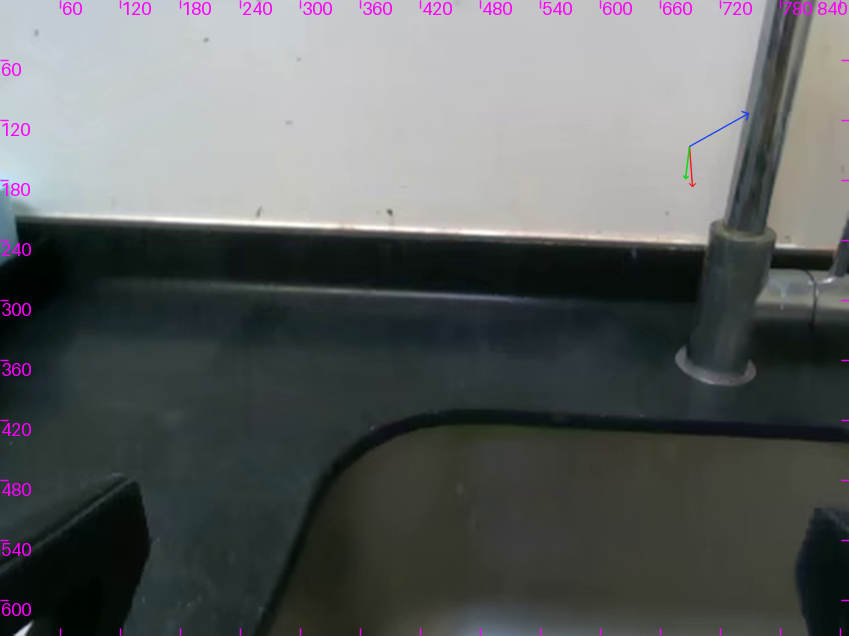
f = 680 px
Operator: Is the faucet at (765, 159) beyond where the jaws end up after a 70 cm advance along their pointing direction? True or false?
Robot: False.
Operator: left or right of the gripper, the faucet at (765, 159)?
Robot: Pretty sure it's right.
